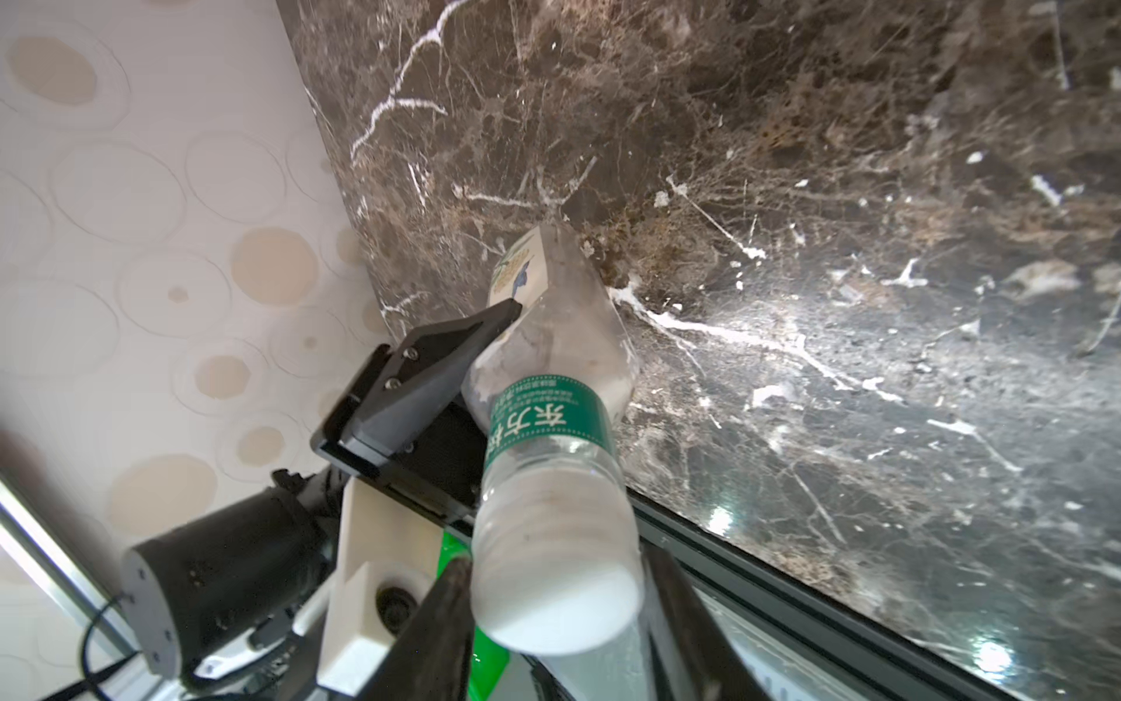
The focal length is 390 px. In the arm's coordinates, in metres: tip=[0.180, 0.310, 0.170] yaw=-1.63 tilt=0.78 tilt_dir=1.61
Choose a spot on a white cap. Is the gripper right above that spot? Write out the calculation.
White cap: pixel (560, 608)
Spot straight below the gripper: (561, 572)
Error right in the image: about 0.007 m
Error up in the image: about 0.004 m
Image right, in the arm's axes = (cos(yaw), sin(yaw)) = (cos(-1.63), sin(-1.63)) = (-0.059, -0.998)
Image up, in the arm's axes = (-sin(yaw), cos(yaw)) = (0.998, -0.059)
Move = error right * image right + error up * image up = 0.007 * (-0.059, -0.998) + 0.004 * (0.998, -0.059) = (0.004, -0.007) m
Goal = tip + move = (0.180, 0.310) + (0.004, -0.007) = (0.184, 0.303) m
Length of the move = sqrt(0.004^2 + (-0.007)^2) = 0.008 m
Lined up (within 0.02 m)? 0.008 < 0.02, so yes
